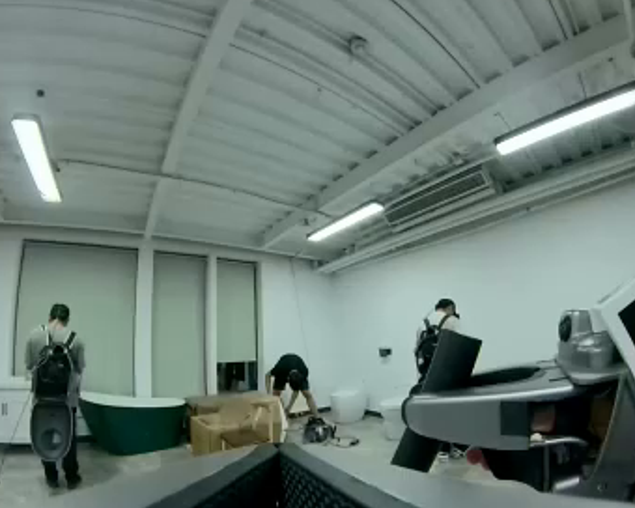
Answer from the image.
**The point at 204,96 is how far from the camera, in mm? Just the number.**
1853

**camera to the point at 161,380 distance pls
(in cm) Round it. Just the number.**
315

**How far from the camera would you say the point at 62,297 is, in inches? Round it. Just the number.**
106

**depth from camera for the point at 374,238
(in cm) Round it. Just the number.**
434

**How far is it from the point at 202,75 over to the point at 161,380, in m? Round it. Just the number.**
3.51

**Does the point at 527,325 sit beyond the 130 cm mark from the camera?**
yes

